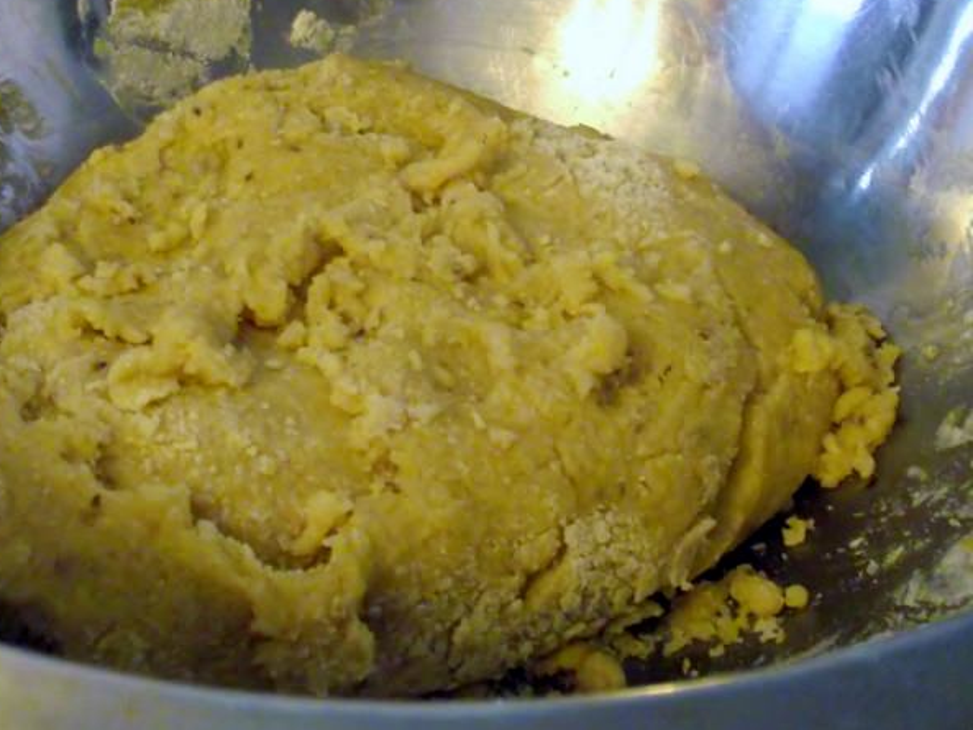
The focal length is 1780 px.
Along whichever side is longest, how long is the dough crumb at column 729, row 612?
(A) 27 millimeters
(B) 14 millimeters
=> A
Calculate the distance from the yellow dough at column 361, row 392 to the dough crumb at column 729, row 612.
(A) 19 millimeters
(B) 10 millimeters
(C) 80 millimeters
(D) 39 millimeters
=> C
